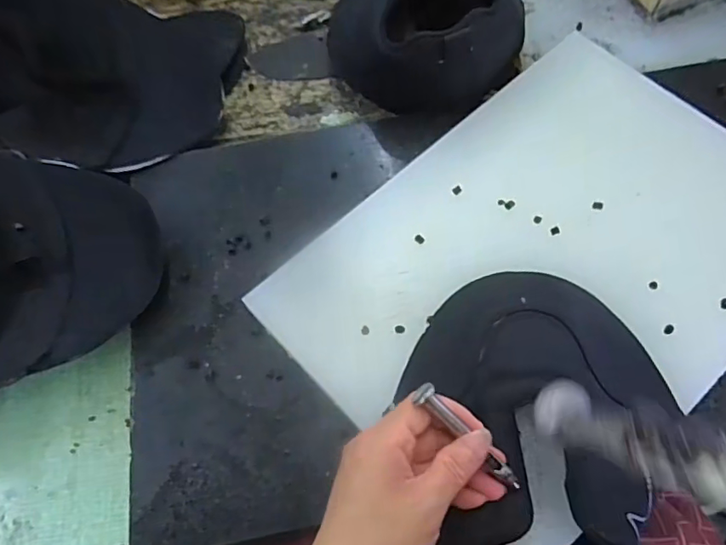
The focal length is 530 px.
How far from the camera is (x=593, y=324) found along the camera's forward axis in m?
0.314

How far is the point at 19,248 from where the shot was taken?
1.313ft

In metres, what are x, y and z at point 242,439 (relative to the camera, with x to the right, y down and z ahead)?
(-0.078, 0.110, 0.341)

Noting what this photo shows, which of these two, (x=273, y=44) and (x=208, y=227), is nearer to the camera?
(x=208, y=227)

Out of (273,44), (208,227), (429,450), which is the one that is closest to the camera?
(429,450)

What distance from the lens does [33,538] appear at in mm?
356

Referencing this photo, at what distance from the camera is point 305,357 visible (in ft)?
1.121

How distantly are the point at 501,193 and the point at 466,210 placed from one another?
0.093 ft

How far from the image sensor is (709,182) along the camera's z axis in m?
0.360

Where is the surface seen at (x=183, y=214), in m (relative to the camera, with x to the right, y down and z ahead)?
(-0.139, -0.044, 0.426)

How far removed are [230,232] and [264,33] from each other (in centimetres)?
25.2

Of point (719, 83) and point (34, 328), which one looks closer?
point (34, 328)

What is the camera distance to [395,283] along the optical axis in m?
0.352

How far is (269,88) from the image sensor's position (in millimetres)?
525

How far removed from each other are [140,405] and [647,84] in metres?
0.441

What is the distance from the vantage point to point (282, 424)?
13.50 inches

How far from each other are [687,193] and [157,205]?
1.292ft

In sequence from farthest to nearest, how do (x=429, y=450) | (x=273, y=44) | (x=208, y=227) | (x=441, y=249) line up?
(x=273, y=44) > (x=208, y=227) > (x=441, y=249) > (x=429, y=450)

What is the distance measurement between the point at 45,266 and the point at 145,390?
0.123 meters

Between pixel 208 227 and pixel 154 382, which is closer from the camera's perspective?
pixel 154 382

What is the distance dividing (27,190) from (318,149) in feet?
0.694

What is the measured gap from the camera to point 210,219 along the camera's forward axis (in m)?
0.422

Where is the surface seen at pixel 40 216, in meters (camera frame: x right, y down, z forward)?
(-0.231, -0.038, 0.402)
